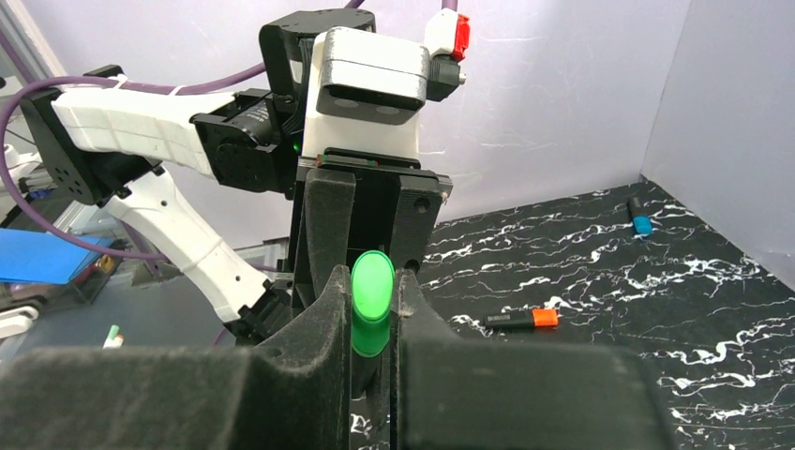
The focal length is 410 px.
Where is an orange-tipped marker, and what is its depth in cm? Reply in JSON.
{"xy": [539, 318], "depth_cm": 60.3}
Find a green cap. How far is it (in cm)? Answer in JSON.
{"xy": [373, 271], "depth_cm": 12.7}
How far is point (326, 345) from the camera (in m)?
0.078
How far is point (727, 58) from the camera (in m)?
0.652
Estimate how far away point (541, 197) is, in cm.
85.4
